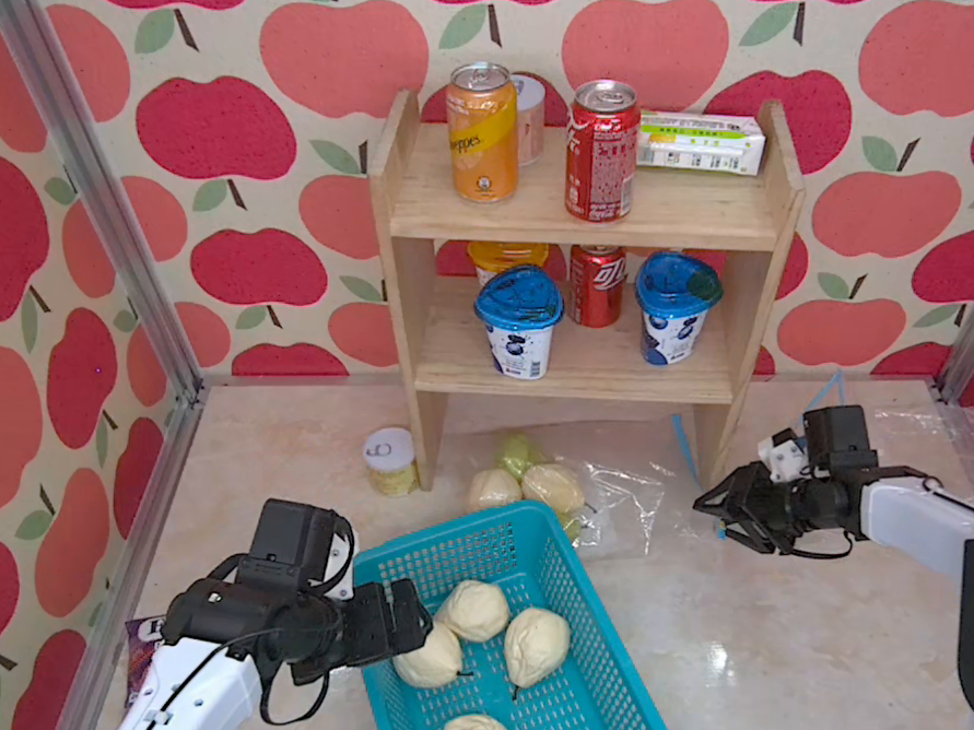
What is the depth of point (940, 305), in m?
1.171
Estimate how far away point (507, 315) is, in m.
0.878
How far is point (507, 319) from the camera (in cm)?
86.7
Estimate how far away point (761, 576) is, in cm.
101.9
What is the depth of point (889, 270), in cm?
112.6
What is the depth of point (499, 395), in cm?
93.9
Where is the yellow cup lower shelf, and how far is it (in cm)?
(488, 259), 93.2 cm
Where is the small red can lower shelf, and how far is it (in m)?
(595, 275), 0.922 m
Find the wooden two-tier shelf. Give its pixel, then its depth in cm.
(600, 367), 95.5 cm
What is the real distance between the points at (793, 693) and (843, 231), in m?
0.609
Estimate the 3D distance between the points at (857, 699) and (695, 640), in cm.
19.0
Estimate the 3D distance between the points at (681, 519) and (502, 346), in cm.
31.2
